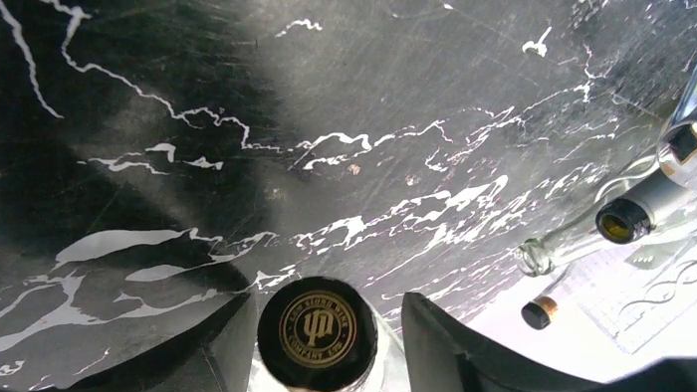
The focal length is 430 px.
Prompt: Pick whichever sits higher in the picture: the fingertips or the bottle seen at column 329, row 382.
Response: The fingertips are higher in the picture.

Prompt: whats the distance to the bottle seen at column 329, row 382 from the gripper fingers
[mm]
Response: 50 mm away.

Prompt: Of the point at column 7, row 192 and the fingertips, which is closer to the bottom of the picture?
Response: The fingertips are closer to the bottom edge than the point at column 7, row 192.

